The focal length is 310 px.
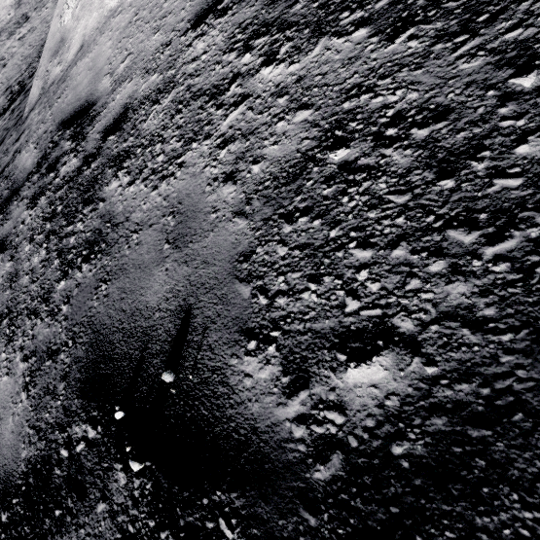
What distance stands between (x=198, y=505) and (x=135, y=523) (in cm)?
32

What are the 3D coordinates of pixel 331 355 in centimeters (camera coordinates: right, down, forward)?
(20, 27, 99)

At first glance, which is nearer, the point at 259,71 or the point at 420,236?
the point at 420,236

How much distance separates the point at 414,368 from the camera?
0.84 meters

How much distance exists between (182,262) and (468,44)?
1.51 meters

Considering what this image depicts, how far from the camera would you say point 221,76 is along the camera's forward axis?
2.09 m

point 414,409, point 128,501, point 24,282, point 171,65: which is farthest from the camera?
point 24,282

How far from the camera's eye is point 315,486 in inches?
34.2

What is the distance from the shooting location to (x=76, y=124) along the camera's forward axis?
384 centimetres

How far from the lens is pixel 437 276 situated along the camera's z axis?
2.92ft

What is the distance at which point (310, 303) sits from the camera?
3.61 feet

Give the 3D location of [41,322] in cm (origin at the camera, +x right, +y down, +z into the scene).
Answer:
(-166, 38, 234)

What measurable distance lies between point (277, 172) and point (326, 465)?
117 cm

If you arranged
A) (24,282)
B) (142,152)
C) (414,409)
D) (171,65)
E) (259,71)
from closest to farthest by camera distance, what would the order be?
(414,409) < (259,71) < (142,152) < (171,65) < (24,282)

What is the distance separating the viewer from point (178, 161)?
6.76 ft

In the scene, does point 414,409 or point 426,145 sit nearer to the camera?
point 414,409

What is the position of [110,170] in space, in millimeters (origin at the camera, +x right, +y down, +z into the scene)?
(-1351, -843, 2705)

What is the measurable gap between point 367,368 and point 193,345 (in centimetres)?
76

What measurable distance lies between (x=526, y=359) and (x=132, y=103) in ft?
11.1

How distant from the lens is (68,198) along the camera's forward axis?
10.1 feet

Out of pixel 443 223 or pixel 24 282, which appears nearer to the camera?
pixel 443 223

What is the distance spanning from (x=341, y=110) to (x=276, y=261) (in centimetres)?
73

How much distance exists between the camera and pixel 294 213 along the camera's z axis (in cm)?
131
